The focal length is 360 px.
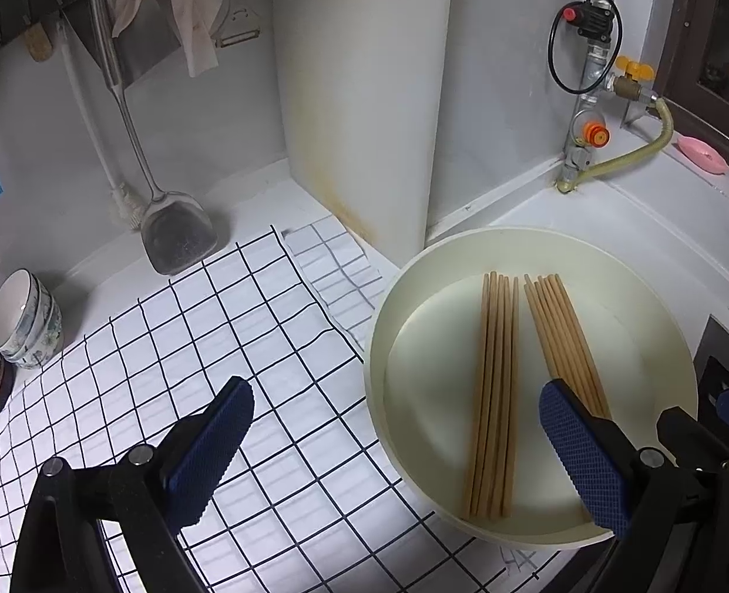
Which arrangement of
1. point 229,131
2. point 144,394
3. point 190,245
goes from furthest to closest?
point 229,131 → point 190,245 → point 144,394

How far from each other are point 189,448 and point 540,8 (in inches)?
17.06

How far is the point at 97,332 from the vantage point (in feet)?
1.142

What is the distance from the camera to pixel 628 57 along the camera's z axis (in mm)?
293

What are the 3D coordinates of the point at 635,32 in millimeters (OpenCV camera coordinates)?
(340, -338, 265)

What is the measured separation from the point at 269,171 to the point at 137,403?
1.215 ft

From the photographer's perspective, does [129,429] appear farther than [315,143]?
No

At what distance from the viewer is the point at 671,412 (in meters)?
0.108

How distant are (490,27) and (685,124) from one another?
41.9 cm

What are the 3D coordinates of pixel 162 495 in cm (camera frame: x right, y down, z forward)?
(-4.7, 4.5, 6.3)

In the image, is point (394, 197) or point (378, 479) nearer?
point (378, 479)

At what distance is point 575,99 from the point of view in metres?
0.402

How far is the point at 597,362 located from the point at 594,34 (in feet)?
1.269

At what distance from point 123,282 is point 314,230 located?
29.0 cm

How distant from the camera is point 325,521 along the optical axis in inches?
9.81

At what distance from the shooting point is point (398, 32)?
222 millimetres

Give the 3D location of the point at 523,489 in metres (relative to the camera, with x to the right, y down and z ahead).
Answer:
(0.120, 0.153, 0.233)

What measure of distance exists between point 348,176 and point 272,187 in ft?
0.607

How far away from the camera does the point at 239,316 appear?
1.246 ft

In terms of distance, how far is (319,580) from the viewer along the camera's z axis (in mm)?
216

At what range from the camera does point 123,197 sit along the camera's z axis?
14.91 inches

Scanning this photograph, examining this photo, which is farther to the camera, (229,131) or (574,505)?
(229,131)

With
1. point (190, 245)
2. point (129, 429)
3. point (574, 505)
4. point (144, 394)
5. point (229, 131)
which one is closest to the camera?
point (574, 505)
